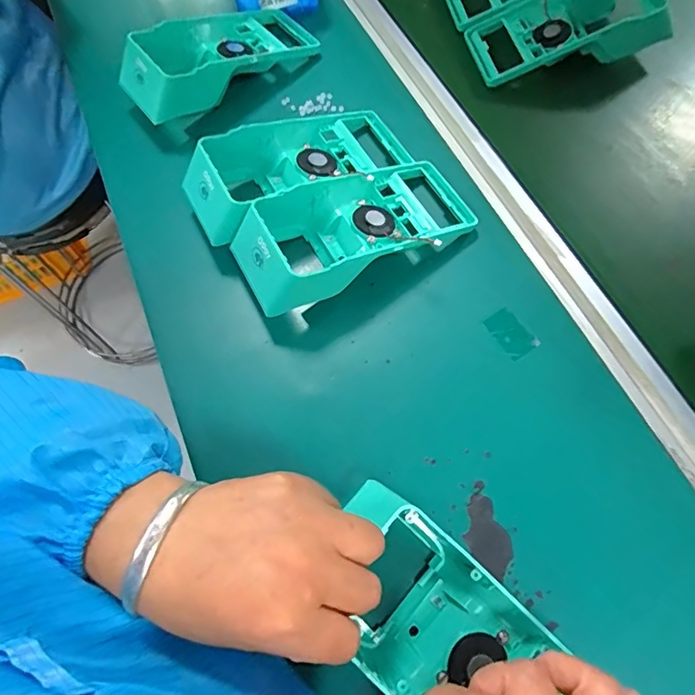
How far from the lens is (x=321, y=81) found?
19.74 inches

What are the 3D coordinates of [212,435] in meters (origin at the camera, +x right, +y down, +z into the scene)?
(-0.099, 0.065, 0.363)

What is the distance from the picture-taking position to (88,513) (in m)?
0.22

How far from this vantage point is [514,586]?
12.09 inches

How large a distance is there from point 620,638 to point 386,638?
13.6 cm

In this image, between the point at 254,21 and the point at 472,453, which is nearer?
the point at 472,453

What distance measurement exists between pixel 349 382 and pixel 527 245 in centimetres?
18.8

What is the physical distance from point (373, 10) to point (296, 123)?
0.20 metres

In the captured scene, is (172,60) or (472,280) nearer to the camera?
(472,280)

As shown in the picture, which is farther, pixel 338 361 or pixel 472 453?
pixel 338 361

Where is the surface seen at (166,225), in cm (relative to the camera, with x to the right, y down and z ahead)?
(-15.7, -10.6, 42.9)

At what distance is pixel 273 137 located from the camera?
42.8 centimetres

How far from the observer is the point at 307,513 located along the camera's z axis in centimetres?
22.9

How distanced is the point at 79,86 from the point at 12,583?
655mm

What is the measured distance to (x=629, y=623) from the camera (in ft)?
0.96

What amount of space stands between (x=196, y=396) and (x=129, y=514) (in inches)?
6.13

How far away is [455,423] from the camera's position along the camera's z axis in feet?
1.15

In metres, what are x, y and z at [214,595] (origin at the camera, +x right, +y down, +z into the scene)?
(-0.055, 0.103, 0.206)

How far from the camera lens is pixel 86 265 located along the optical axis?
50.09 inches

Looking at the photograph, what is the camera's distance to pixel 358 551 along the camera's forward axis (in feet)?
0.78

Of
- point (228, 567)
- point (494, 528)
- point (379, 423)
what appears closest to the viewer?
point (228, 567)

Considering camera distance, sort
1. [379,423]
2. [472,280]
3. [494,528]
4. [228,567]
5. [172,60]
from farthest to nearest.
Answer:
[172,60] > [472,280] > [379,423] > [494,528] > [228,567]

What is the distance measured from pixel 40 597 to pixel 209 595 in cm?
7.2
